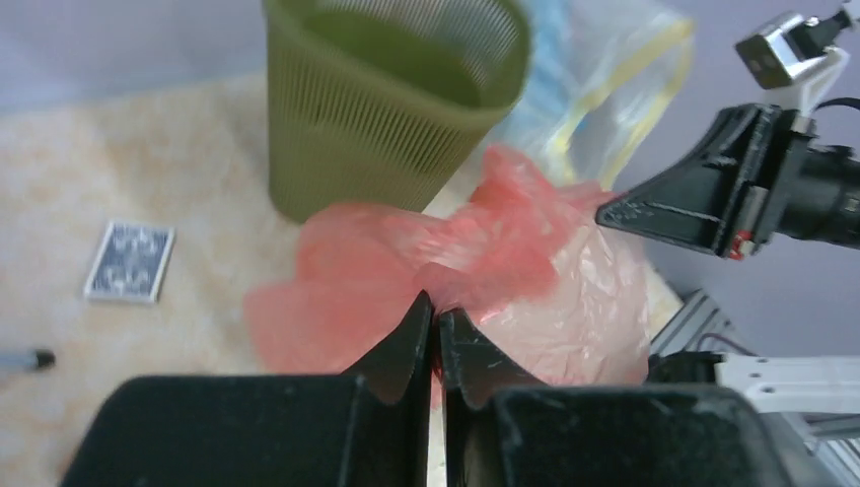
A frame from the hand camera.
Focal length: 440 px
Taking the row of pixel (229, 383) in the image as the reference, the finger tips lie above it.
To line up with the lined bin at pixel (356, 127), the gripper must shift left.
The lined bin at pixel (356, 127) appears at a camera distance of 39 centimeters.
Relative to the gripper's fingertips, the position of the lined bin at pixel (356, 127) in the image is higher.
